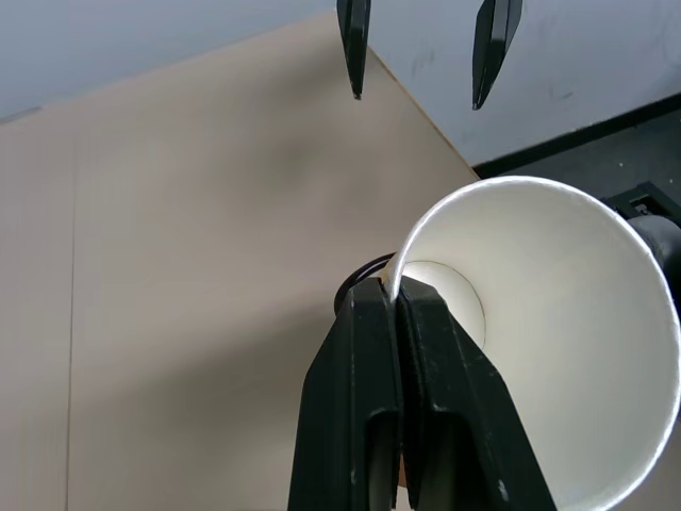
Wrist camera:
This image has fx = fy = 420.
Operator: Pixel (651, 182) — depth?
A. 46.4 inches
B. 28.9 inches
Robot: A
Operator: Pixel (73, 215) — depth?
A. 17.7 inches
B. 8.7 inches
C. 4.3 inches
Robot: A
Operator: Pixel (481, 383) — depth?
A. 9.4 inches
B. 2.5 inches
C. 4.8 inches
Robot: B
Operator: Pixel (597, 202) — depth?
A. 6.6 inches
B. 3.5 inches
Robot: B
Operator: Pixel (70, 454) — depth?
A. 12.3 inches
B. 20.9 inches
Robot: A
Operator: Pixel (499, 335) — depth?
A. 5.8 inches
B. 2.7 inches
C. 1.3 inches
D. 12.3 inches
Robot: A
